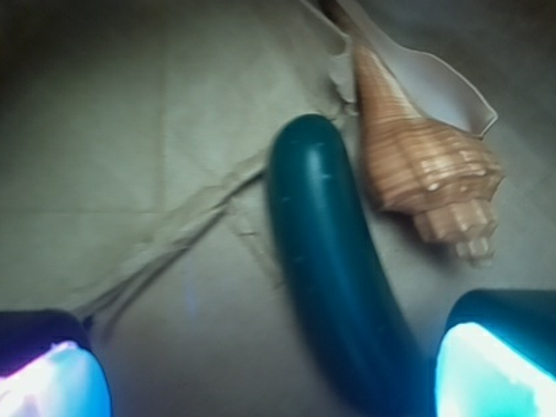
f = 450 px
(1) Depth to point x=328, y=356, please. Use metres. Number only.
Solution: 0.104
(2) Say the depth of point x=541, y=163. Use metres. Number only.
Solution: 0.120
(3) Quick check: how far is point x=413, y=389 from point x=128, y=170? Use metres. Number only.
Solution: 0.091
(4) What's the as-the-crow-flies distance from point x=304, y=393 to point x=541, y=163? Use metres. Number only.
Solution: 0.088
